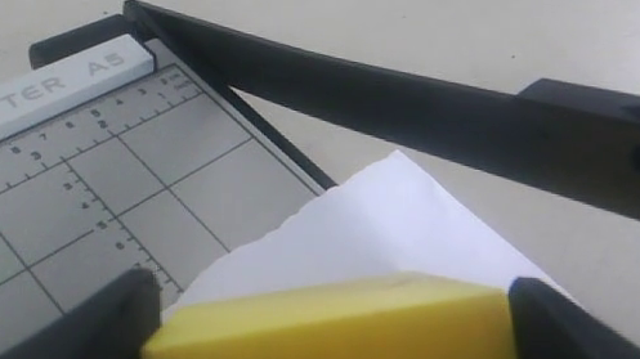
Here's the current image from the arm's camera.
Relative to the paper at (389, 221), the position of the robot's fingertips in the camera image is lower.
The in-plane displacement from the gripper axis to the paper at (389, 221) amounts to 2.1 cm right and 2.6 cm down.
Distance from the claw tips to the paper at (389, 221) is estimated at 10.7 cm.
